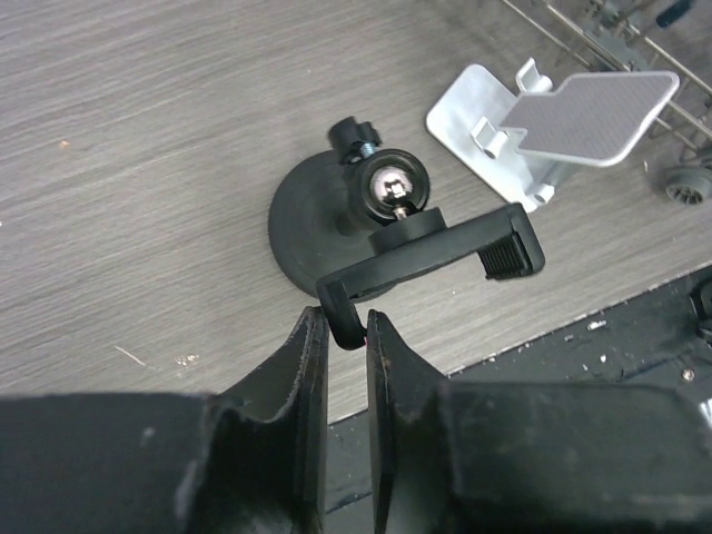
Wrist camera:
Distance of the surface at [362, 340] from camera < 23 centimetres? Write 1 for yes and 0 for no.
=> 1
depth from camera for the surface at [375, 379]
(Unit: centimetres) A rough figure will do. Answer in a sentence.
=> The camera is separated from the surface at [375, 379] by 9 centimetres.
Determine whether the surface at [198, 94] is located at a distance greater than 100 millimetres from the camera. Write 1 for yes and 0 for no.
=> 1
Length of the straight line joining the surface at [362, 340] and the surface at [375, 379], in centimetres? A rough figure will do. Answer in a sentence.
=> The 3D distance between the surface at [362, 340] and the surface at [375, 379] comes to 4 centimetres.
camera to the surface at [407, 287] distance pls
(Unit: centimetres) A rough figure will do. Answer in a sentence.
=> From the viewpoint of this photo, the surface at [407, 287] is 33 centimetres away.
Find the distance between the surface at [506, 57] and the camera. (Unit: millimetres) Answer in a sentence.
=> The camera is separated from the surface at [506, 57] by 340 millimetres.
